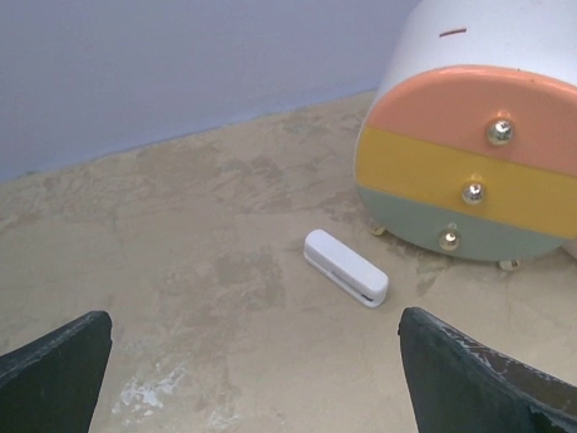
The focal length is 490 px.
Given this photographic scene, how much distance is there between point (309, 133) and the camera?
0.70m

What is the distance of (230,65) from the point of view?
0.67 metres

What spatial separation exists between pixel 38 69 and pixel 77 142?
0.377 ft

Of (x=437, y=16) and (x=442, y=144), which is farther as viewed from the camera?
(x=437, y=16)

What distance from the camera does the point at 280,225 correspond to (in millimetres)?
603

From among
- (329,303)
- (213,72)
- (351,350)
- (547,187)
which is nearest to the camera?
(547,187)

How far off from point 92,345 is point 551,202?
0.43 meters

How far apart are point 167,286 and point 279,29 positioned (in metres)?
0.36

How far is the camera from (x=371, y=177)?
0.50m

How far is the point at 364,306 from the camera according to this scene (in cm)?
53.5

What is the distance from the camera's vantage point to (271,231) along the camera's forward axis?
23.51 inches

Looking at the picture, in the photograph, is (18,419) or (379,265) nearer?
(18,419)

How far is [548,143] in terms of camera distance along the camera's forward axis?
1.319ft

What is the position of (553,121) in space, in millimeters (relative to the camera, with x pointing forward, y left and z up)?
(387, -209, 75)

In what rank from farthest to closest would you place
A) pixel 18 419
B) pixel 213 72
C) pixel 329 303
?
pixel 213 72 → pixel 329 303 → pixel 18 419

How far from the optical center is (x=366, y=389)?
0.48 meters

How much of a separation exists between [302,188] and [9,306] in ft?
1.22

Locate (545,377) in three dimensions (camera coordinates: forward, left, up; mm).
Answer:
(89, -48, -30)

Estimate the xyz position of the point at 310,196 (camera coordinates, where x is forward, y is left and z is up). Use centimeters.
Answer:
(63.1, -2.8, 2.5)

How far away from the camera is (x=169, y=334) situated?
51.4cm

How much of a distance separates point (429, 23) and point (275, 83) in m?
0.29

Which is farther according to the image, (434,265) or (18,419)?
(434,265)

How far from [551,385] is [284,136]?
2.075 ft
